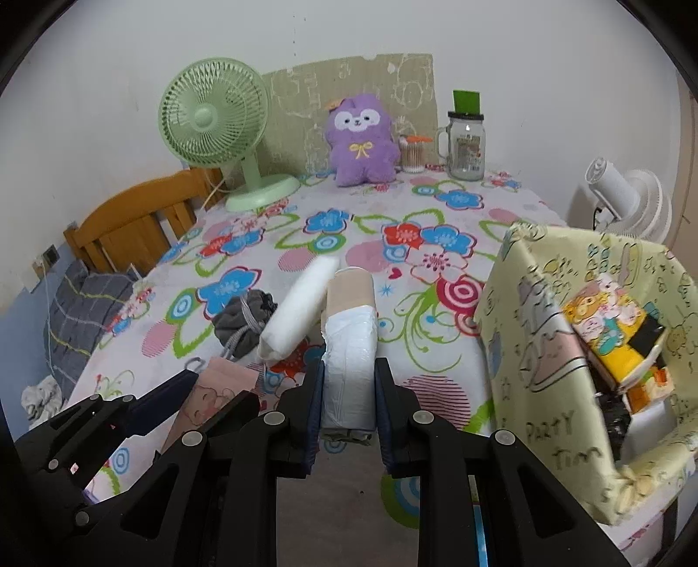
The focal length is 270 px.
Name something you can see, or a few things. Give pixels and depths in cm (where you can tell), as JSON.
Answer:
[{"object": "roll", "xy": [296, 314]}, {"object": "yellow cartoon-print bag", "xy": [567, 349], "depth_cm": 7.3}, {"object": "white fan", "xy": [628, 201]}]

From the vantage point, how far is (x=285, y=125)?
0.531 metres

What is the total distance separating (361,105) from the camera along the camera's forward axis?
0.455m

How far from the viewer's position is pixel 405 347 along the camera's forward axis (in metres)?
0.205

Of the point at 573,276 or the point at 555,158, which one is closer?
the point at 573,276

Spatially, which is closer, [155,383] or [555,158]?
[155,383]

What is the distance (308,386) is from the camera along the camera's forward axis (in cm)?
9.6

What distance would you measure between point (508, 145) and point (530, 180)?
4.76 inches

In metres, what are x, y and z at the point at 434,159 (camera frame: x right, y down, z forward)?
(0.207, -0.330, 0.554)

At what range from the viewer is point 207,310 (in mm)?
278

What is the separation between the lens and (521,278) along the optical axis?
4.49 inches

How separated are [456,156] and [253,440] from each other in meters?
0.536

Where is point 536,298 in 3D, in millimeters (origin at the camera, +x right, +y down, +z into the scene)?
(85, 0, 98)

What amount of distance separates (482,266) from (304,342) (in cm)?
19.9

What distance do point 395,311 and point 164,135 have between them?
509mm

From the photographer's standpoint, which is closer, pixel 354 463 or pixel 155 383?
pixel 354 463

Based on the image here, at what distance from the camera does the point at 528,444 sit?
8.7cm

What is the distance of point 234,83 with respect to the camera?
0.299 meters
